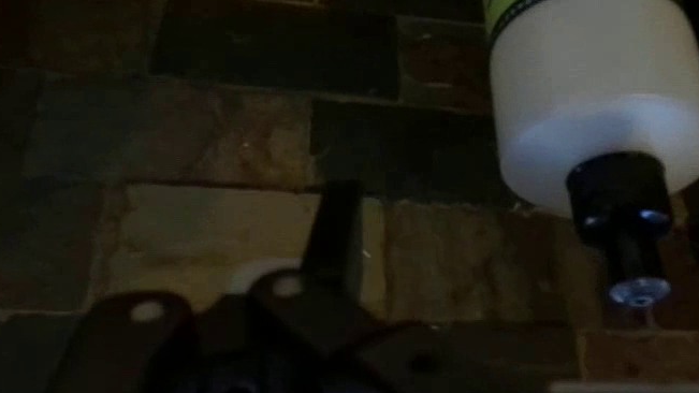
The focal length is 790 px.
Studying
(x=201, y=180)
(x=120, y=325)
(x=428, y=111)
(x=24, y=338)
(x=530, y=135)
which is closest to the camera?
(x=120, y=325)

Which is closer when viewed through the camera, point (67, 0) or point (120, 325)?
point (120, 325)

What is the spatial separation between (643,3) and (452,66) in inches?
5.22

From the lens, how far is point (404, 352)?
0.09m

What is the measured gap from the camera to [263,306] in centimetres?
11.4

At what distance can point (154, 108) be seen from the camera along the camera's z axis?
0.31 meters

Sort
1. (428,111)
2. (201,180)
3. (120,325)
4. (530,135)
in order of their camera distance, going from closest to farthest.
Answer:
(120,325)
(530,135)
(201,180)
(428,111)

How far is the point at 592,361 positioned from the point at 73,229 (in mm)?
187

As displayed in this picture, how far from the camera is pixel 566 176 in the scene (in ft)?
0.70

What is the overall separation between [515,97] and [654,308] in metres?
0.12

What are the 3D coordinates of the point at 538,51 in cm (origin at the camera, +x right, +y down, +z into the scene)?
(5.3, -4.0, 21.3)

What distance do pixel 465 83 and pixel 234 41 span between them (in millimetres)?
99

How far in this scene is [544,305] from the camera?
0.29m

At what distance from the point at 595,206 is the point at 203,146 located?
157mm

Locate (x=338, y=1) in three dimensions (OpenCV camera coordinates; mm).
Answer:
(-5, -87, 347)

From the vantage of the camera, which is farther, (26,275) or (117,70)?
(117,70)

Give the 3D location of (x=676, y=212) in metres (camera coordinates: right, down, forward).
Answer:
(0.136, 0.007, 0.318)

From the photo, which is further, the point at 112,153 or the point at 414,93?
the point at 414,93

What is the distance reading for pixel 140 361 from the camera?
3.98 inches

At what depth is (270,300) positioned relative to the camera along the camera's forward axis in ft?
0.38

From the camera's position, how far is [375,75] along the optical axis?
33.0cm

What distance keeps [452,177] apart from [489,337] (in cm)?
6.5

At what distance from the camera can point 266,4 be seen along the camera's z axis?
341mm
